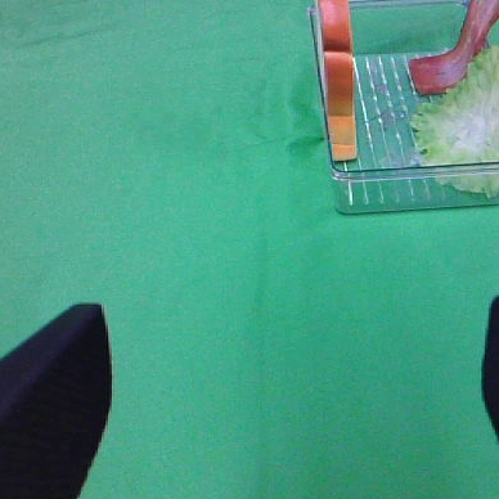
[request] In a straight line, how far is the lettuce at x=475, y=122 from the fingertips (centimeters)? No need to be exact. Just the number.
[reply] 39
